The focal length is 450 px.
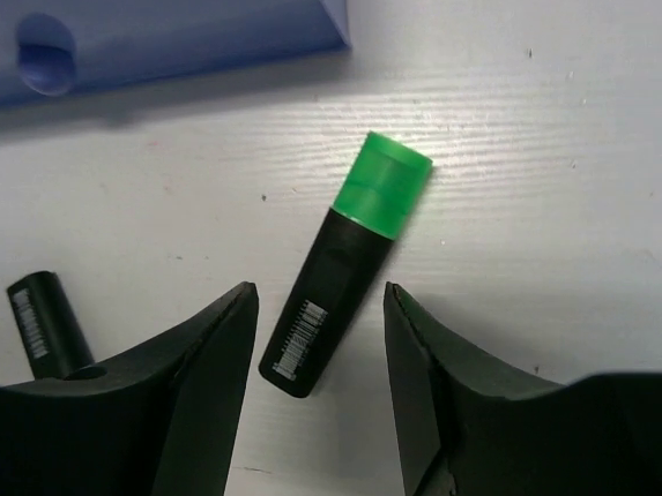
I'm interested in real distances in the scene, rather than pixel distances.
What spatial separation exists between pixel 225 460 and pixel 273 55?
0.149 meters

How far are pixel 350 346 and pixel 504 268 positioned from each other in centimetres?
6.6

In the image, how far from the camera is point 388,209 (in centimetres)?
16.1

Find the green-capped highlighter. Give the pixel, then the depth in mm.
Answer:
(344,263), 165 mm

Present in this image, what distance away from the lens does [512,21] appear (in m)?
0.161

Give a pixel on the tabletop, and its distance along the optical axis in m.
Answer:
[570, 262], 0.158 m

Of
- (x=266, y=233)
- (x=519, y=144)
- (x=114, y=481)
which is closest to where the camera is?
(x=114, y=481)

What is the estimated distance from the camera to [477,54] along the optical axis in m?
0.164

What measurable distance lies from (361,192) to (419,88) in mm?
48

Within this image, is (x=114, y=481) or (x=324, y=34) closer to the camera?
(x=114, y=481)

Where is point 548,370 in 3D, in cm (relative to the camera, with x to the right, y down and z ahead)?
(7.8, 4.4, 16.1)

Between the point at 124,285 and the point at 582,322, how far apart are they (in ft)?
0.629

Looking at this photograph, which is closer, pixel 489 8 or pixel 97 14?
pixel 97 14

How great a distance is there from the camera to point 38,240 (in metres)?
0.222

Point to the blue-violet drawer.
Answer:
[199,13]

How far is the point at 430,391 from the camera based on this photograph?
0.080 meters

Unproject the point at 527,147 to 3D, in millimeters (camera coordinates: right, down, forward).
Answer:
(71, -36, 161)

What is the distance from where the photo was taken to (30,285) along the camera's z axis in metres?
0.211

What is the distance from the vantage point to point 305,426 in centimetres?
18.7

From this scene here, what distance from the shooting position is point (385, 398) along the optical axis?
17.8 cm
